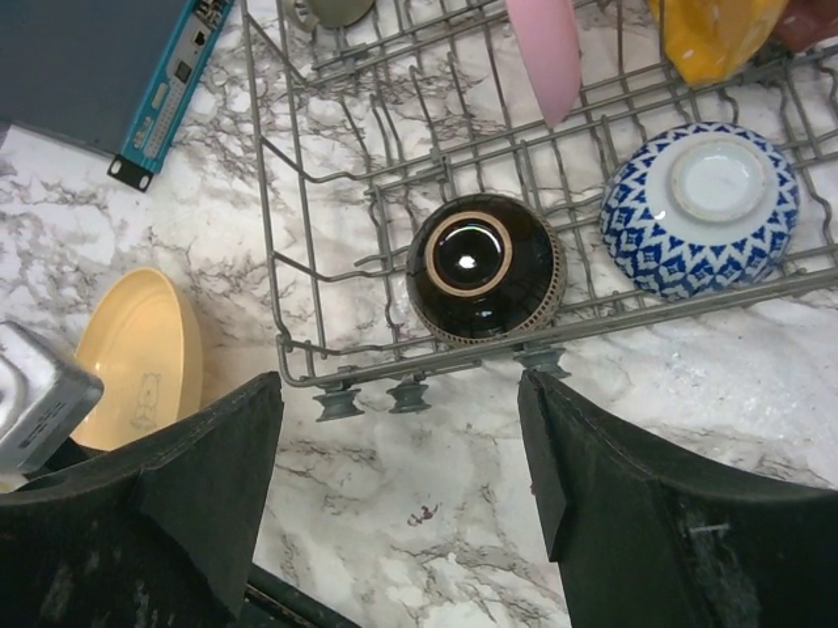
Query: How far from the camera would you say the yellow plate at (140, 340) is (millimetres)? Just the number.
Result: 409
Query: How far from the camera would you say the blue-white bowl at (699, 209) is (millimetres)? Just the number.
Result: 282
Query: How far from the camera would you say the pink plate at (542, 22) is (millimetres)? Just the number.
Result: 243
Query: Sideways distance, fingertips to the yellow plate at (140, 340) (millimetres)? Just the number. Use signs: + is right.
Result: -220
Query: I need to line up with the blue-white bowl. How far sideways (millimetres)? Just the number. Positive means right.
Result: +160
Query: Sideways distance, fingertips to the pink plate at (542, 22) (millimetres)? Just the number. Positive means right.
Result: +64
